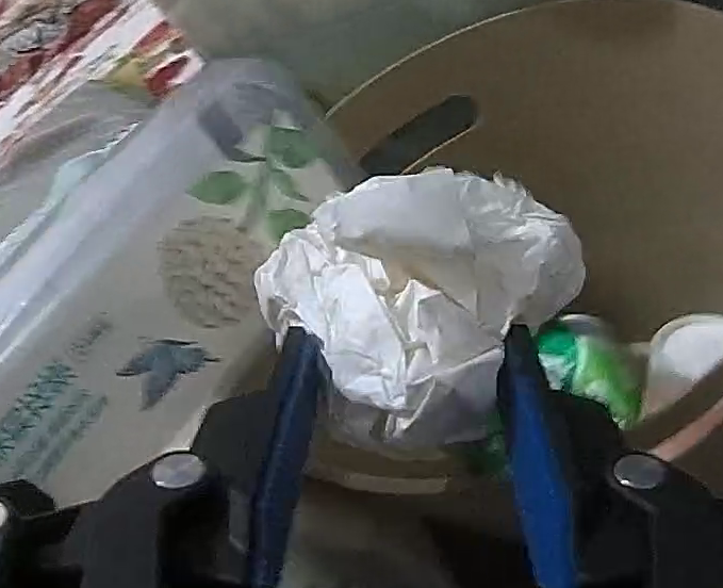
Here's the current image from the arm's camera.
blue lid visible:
False
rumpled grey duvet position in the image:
Rumpled grey duvet not found
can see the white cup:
True
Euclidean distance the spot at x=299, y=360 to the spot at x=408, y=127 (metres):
0.210
